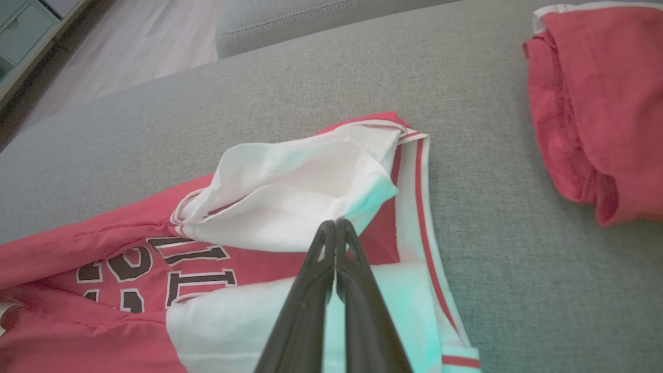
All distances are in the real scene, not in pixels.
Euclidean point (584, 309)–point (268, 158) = 18.1 centimeters
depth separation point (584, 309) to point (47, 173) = 20.1 centimeters
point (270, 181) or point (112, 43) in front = point (270, 181)
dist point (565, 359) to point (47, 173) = 54.8 centimeters
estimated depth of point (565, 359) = 11.7 centimeters
